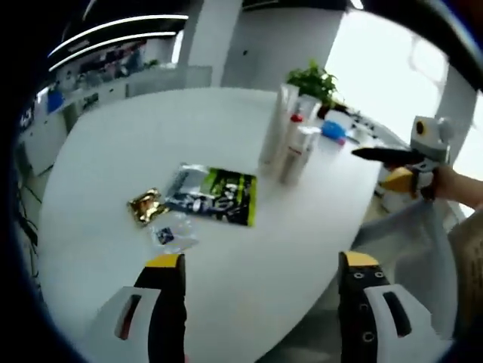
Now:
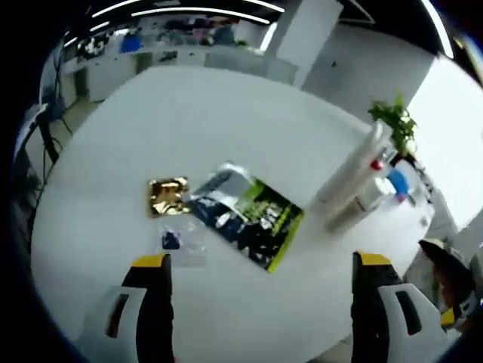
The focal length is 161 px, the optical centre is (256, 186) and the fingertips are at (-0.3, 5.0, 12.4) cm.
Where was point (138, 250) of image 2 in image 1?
[141, 257]
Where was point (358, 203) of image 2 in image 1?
[293, 150]
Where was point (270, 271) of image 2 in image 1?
[250, 225]
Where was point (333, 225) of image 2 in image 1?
[283, 177]
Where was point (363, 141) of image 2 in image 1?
[274, 104]
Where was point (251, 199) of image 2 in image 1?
[211, 183]
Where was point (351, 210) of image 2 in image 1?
[290, 158]
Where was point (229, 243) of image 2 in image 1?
[210, 218]
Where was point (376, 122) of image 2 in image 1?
[282, 87]
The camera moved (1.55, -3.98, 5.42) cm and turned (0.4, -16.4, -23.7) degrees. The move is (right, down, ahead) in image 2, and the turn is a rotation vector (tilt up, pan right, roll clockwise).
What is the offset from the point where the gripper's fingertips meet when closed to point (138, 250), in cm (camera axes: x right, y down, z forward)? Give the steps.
Same point in image 1: (141, 257)
Lens distortion: significant, but it mostly cancels in the depth
Without the rotation = (141, 257) rotated by (-0.4, 16.4, 23.7) degrees = (184, 211)
Disparity in x = 184 − 138 = 46 px
Pixels from centre = 184 − 256 = -72 px
Depth = (focal length × move right − pixels from centre × move ahead) ÷ disparity = (161 × 1.55 − (-72) × 5.42) ÷ 46 = (249.55 − (-390.24)) ÷ 46 = 639.79 ÷ 46 = 13.9 cm
Right of the camera ≈ -13.9 cm
Down from the camera ≈ 7.6 cm
From the fingertips = (right, down, depth) − fingertips = (-13.9, 7.6, 13.9) − (-0.3, 5.0, 12.4) = (-13.6, 2.6, 1.5) cm
If I closed now, would that point be between the fingertips? no
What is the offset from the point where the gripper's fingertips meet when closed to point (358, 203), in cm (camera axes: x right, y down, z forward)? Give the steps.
Same point in image 1: (293, 150)
Lens distortion: too large to triangulate
Depth ≈ 19.6 cm
Right of the camera ≈ 14.5 cm
Down from the camera ≈ 2.4 cm
From the fingertips = (right, down, depth) − fingertips = (14.5, 2.4, 19.6) − (-0.3, 5.0, 12.4) = (14.8, -2.6, 7.2) cm
If I closed now, would that point be between the fingertips? no
